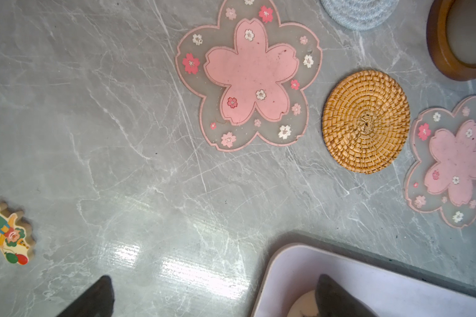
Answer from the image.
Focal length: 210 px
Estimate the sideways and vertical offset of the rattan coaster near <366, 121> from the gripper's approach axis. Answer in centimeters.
17.0 cm right, 2.7 cm up.
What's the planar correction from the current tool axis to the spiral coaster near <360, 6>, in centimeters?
15.4 cm right, 13.3 cm up.
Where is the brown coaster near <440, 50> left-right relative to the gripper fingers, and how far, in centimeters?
25.5 cm right.
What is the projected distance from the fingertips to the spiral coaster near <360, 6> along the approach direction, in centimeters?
20.9 cm.
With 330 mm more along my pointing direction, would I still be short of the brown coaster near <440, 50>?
No.
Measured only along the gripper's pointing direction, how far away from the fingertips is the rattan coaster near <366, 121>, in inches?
6.7 in.
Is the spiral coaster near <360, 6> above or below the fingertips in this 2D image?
Above.
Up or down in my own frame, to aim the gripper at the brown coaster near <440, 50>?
Up.
